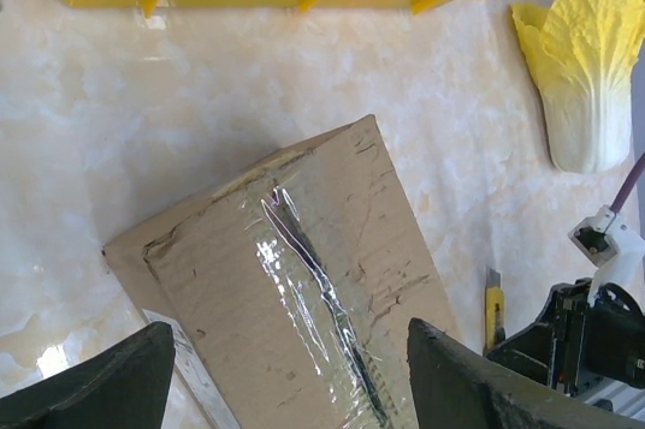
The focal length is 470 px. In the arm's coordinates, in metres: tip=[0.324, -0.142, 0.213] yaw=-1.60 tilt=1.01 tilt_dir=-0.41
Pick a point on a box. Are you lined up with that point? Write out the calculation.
Box: pixel (291, 276)
Spot straight below the gripper: (193, 317)
Error right in the image: about 0.056 m
Error up in the image: about 0.020 m
Image right, in the arm's axes = (cos(yaw), sin(yaw)) = (cos(-1.60), sin(-1.60)) = (-0.029, -1.000)
Image up, in the arm's axes = (-sin(yaw), cos(yaw)) = (1.000, -0.029)
Move = error right * image right + error up * image up = 0.056 * (-0.029, -1.000) + 0.020 * (1.000, -0.029) = (0.018, -0.057) m
Target = tip + move = (0.324, -0.142) + (0.018, -0.057) = (0.342, -0.199) m
Length of the move = sqrt(0.018^2 + (-0.057)^2) = 0.060 m
Lined up (within 0.02 m)? 0.060 >= 0.02, so no
